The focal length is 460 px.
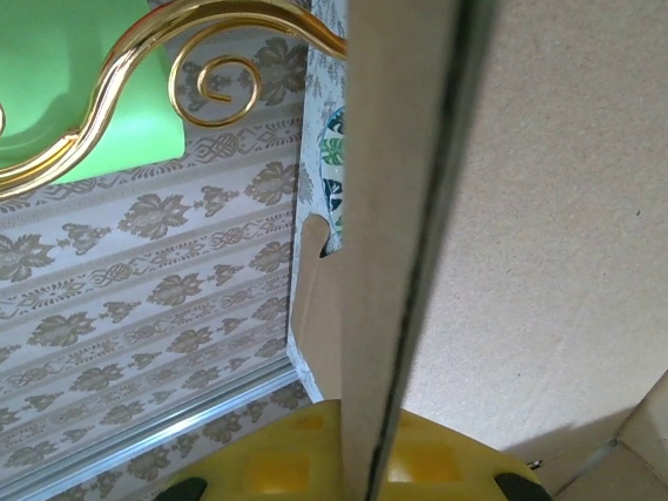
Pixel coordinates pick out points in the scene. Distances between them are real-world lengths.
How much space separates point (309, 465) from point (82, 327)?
57.5cm

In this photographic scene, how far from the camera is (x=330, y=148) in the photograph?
0.311 metres

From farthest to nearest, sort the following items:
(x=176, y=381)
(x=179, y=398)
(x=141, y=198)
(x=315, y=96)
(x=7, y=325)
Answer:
(x=179, y=398) → (x=176, y=381) → (x=7, y=325) → (x=141, y=198) → (x=315, y=96)

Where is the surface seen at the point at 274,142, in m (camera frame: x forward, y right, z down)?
(0.486, -0.063, -0.114)

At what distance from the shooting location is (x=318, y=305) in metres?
0.584

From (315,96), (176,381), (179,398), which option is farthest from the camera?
(179,398)

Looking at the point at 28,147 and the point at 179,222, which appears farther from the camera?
the point at 179,222

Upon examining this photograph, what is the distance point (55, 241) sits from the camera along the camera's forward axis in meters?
0.444

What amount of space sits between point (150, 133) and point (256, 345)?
68.3 cm

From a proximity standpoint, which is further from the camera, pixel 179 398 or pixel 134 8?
pixel 179 398

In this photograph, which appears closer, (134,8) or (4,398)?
(134,8)

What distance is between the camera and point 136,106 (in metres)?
0.166

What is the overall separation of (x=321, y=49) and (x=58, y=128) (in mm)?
98

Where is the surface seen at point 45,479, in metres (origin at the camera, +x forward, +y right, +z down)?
(0.750, -0.470, 0.373)

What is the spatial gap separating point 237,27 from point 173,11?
2.2 cm

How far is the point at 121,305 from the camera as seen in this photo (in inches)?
22.17

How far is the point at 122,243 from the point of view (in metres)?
0.489

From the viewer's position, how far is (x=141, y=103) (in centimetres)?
16.7

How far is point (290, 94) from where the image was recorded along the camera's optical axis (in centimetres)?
44.9

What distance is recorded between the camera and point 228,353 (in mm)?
796

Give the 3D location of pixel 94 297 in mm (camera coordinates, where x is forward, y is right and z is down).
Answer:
(529, -275, 54)

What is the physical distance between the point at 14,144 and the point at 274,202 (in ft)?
1.335

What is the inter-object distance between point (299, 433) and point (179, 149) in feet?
0.505
